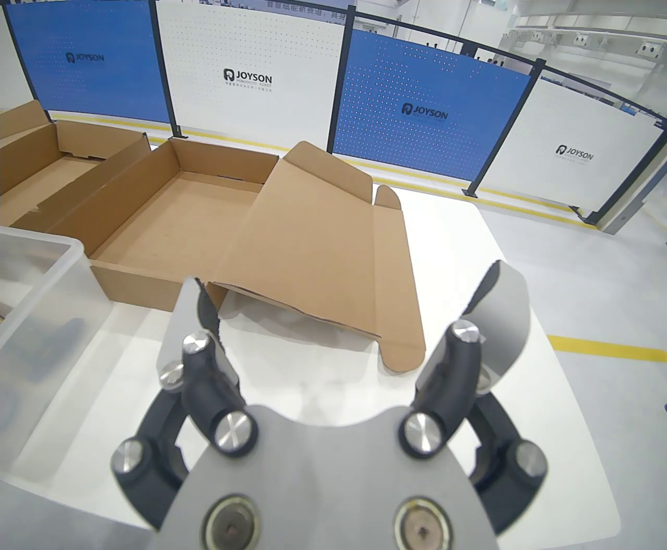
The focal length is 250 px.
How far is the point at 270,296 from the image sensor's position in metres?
0.271

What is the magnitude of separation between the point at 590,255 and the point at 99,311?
307.3 cm

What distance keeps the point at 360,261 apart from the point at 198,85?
255.5 cm

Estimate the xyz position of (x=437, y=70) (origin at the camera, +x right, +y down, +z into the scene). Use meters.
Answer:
(0.815, -1.503, 1.833)

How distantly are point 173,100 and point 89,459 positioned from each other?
2.827 m

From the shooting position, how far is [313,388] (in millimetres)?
265

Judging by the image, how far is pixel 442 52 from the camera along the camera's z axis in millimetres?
1749

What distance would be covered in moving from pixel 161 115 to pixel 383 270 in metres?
2.865

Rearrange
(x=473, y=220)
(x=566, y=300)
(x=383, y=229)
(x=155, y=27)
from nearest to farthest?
(x=383, y=229) < (x=473, y=220) < (x=566, y=300) < (x=155, y=27)

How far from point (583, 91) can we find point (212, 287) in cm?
303.3

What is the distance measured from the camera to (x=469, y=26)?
2.155 meters

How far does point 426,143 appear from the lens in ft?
7.369

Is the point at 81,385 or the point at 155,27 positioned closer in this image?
the point at 81,385

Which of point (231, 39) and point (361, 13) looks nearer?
point (361, 13)

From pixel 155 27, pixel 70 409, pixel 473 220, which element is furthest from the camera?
pixel 155 27

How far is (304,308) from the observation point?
11.10 inches

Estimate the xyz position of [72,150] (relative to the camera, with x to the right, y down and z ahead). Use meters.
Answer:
(-0.535, -0.237, 0.468)

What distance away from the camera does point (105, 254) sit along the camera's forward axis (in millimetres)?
334

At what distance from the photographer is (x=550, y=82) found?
1761 millimetres

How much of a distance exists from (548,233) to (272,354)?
2.799m

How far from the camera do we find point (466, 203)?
59.4cm

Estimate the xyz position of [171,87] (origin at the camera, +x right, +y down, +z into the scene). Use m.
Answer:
(-1.404, -1.555, 2.059)

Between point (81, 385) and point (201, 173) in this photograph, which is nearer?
point (81, 385)
